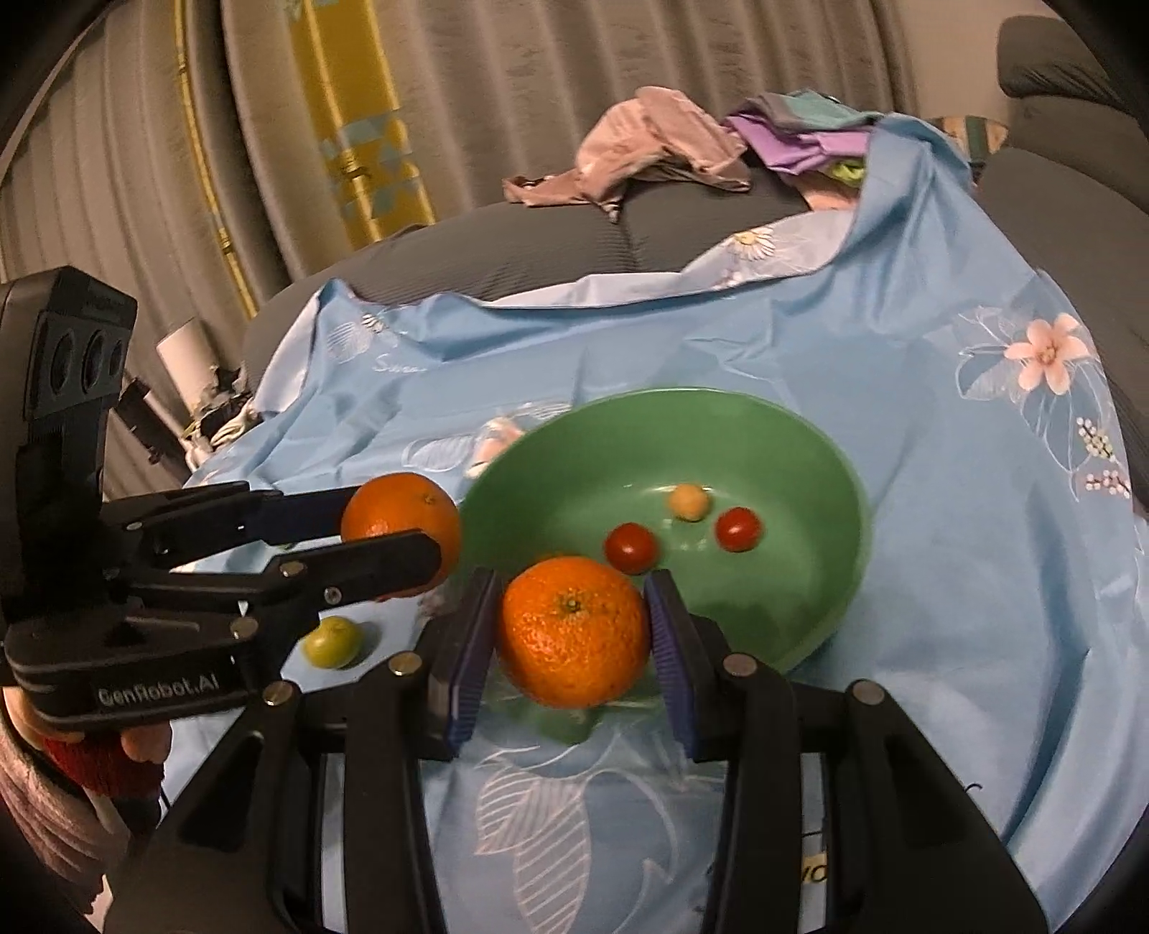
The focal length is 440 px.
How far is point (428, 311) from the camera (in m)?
0.57
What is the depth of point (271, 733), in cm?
5.1
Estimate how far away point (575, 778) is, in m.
0.17
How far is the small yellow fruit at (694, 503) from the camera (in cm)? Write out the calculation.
Real span ≈ 2.8 cm
Opposite edges: (668, 495), (709, 508)
Span in pixels = √((709 − 668)² + (508 − 495)²) = 43 px
Distance from the camera = focal length × real span / span in pixels = 440 × 2.8 / 43 = 28.7 cm
